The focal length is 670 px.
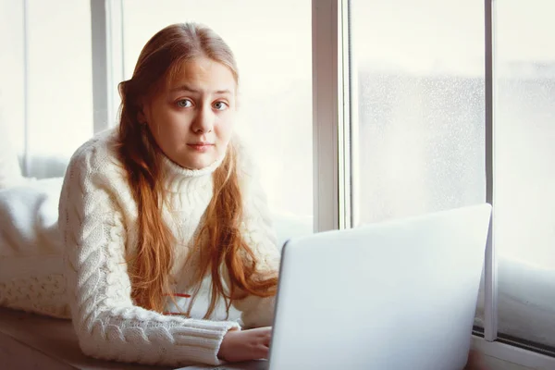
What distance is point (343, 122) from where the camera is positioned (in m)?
1.46

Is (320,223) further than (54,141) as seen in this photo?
No

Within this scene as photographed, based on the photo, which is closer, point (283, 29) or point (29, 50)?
point (283, 29)

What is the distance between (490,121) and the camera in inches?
44.9

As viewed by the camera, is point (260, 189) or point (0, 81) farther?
point (0, 81)

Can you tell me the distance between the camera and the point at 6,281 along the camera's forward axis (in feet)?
5.00

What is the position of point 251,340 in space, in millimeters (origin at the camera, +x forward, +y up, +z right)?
(996, -233, -39)

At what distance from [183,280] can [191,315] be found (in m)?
0.07

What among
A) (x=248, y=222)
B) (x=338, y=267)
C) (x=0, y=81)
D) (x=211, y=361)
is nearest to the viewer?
(x=338, y=267)

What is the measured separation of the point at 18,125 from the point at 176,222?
3.84 feet

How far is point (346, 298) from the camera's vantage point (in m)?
0.84

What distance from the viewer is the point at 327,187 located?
1.48 m

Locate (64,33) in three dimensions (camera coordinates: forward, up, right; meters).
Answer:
(2.25, 0.51, -0.72)

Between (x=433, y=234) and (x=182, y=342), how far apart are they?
409 mm

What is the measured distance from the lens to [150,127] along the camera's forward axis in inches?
50.6

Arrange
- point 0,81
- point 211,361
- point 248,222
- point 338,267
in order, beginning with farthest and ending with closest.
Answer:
point 0,81 → point 248,222 → point 211,361 → point 338,267

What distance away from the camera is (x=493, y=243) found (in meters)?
1.14

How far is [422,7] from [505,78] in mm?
227

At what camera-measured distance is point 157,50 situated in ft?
4.14

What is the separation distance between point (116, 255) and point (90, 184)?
0.14m

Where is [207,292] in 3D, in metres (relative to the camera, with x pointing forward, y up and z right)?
(1.37, -0.22, -0.14)

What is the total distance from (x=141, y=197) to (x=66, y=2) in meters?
1.27

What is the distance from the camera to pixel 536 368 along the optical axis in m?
1.07
